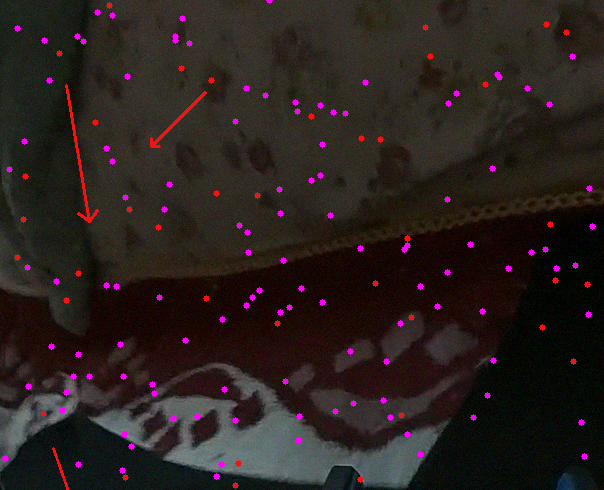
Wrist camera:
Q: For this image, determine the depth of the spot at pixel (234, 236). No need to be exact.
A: 39 cm
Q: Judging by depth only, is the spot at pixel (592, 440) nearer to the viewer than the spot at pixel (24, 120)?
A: yes
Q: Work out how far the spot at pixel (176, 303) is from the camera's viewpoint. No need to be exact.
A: 42 cm
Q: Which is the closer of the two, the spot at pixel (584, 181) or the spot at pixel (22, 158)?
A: the spot at pixel (584, 181)
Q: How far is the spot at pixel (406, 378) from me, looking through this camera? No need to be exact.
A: 23 cm
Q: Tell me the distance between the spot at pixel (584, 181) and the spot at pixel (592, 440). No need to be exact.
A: 14 cm
